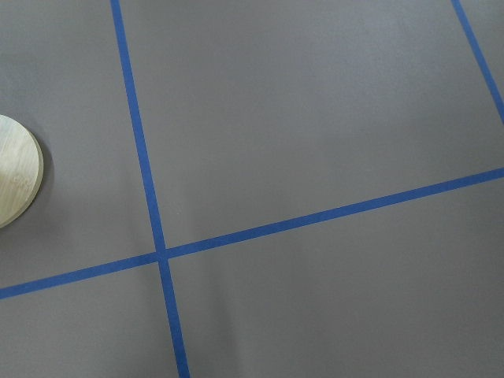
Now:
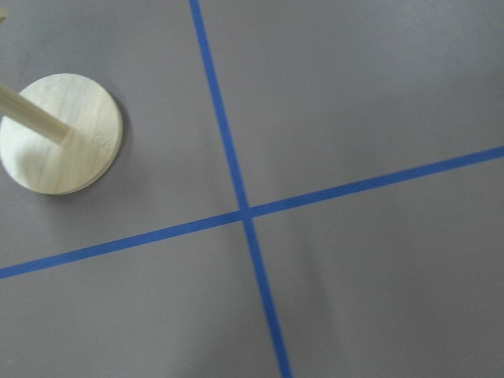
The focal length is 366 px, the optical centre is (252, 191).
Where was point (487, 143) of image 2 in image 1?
[384, 191]
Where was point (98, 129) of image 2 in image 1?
[18, 170]
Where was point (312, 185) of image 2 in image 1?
[226, 228]
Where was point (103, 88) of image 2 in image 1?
[26, 129]
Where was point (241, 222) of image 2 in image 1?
[157, 263]
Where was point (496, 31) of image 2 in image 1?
[396, 89]
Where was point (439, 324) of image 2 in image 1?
[338, 361]
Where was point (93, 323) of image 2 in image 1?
[2, 366]
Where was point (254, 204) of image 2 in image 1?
[171, 245]
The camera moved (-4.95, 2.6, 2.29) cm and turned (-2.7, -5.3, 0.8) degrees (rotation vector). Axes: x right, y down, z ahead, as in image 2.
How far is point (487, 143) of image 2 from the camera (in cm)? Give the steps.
Match in image 1: (384, 191)
Lens distortion: small
Without the rotation = (384, 191) rotated by (2.7, 5.3, -0.8) degrees = (424, 171)
Parallax in x = 424 − 487 = -63 px
Pixels from centre = 424 − 252 = 172 px
Depth = (focal length × move right − pixels from centre × move ahead) / parallax = (366 × (-4.95) − 172 × 2.29) / (-63) = (-1811.7 − 393.88) / (-63) = -2205.58 / (-63) = 35.0 cm
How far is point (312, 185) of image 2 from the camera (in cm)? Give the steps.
Match in image 1: (226, 228)
Lens distortion: small
Without the rotation = (226, 228) rotated by (2.7, 5.3, -0.8) degrees = (260, 211)
Parallax in x = 260 − 312 = -52 px
Pixels from centre = 260 − 252 = 8 px
Depth = (focal length × move right − pixels from centre × move ahead) / parallax = (366 × (-4.95) − 8 × 2.29) / (-52) = (-1811.7 − 18.32) / (-52) = -1830.02 / (-52) = 35.2 cm
